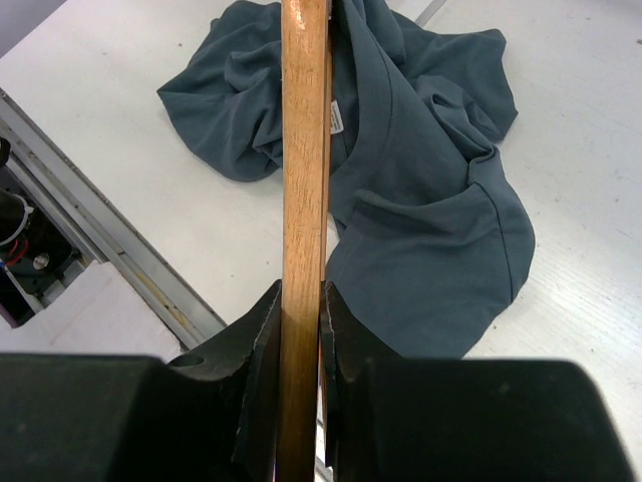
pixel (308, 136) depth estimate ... 3.9 inches
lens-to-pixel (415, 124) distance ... 12.1 inches
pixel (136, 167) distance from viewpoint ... 18.3 inches
